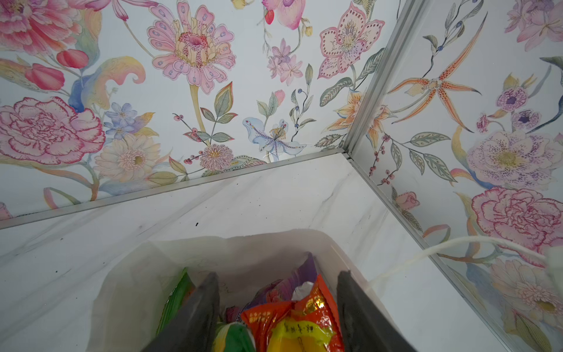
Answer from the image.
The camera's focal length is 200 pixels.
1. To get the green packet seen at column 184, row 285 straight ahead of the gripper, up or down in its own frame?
Go down.
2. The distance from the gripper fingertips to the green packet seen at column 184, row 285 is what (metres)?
0.147m in a straight line.
